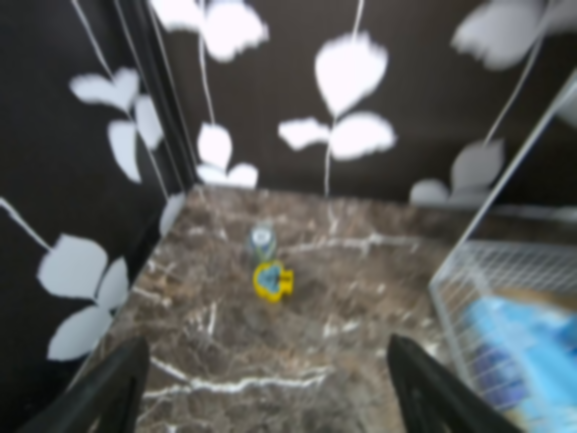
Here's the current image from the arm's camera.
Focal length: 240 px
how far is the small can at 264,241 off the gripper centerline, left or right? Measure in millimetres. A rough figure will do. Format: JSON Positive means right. {"right_mm": -10}
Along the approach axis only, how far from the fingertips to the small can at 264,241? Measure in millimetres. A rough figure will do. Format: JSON {"answer_mm": 225}
